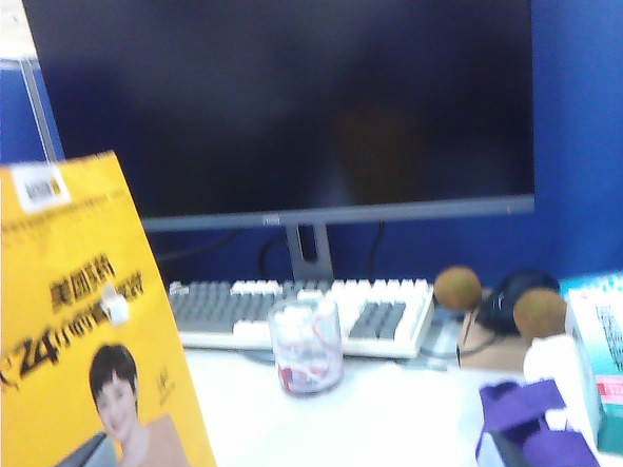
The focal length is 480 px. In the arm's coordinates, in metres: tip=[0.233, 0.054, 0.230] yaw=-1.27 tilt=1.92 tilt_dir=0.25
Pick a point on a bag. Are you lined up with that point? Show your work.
Bag: at (91, 338)
Going straight down, the gripper lands: below the picture
Gap right in the picture ~ -0.112 m
Gap up in the picture ~ 0.121 m
Picture right, in the arm's axes = (cos(yaw), sin(yaw)) = (cos(-1.27), sin(-1.27)) = (0.296, -0.955)
Picture up, in the arm's axes = (-sin(yaw), cos(yaw)) = (0.955, 0.296)
Move = gap right * picture right + gap up * picture up = -0.112 * (0.296, -0.955) + 0.121 * (0.955, 0.296) = (0.082, 0.143) m
Goal = tip + move = (0.233, 0.054) + (0.082, 0.143) = (0.315, 0.197) m
Distance to move = sqrt(0.082**2 + 0.143**2) = 0.165 m
Lined up (within 0.02 m)? 0.165 >= 0.02, so no
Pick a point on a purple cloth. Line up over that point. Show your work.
Purple cloth: at (531, 428)
Going straight down, the gripper lands: below the picture
Gap right in the picture ~ 0.126 m
Gap up in the picture ~ 0.243 m
Picture right, in the arm's axes = (cos(yaw), sin(yaw)) = (cos(-1.27), sin(-1.27)) = (0.296, -0.955)
Picture up, in the arm's axes = (-sin(yaw), cos(yaw)) = (0.955, 0.296)
Move = gap right * picture right + gap up * picture up = 0.126 * (0.296, -0.955) + 0.243 * (0.955, 0.296) = (0.269, -0.048) m
Goal = tip + move = (0.233, 0.054) + (0.269, -0.048) = (0.502, 0.006) m
Distance to move = sqrt(0.269**2 + (-0.048)**2) = 0.273 m
Lined up before moving (within 0.02 m)? 0.273 >= 0.02, so no
